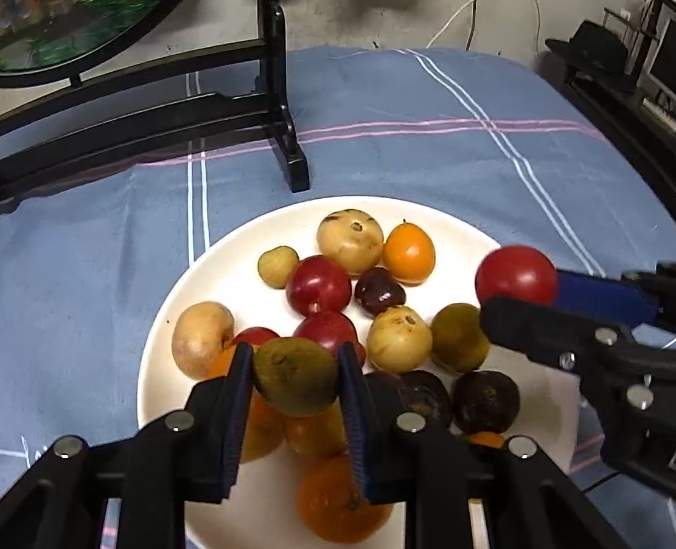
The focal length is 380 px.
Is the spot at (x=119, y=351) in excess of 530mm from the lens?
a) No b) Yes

a

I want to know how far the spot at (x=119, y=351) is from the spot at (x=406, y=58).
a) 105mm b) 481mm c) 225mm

b

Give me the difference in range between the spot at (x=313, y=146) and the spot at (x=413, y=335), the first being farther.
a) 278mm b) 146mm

b

